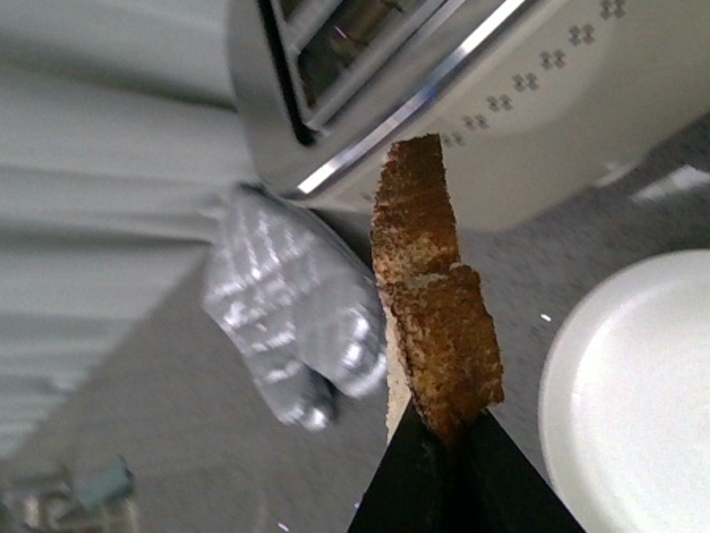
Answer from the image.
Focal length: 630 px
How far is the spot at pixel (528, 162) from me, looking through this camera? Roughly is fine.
30cm
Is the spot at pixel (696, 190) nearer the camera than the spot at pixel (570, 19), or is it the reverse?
the spot at pixel (570, 19)
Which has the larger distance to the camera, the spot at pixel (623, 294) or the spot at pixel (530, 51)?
the spot at pixel (623, 294)
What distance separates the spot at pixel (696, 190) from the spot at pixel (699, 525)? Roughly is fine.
17cm
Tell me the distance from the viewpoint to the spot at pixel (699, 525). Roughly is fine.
31cm
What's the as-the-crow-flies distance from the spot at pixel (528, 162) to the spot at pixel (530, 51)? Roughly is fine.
9cm
